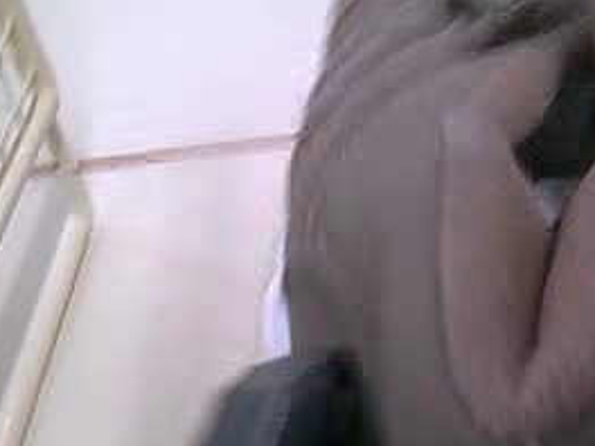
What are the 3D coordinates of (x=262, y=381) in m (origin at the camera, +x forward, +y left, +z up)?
(0.081, 0.003, -0.015)

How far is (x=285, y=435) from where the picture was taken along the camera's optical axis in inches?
2.83

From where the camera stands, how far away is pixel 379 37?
0.120m

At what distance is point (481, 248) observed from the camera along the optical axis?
69mm

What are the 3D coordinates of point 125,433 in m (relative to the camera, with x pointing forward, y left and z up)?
(0.179, 0.034, -0.042)

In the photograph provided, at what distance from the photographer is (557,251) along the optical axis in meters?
0.066

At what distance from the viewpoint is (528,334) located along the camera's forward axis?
0.212ft

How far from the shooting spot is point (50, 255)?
22.1 centimetres

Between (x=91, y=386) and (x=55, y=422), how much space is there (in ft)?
0.034

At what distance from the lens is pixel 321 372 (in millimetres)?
82

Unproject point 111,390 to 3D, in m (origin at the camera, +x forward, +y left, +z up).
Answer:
(0.188, 0.038, -0.035)

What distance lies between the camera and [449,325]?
66 mm

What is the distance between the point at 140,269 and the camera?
21.2 centimetres
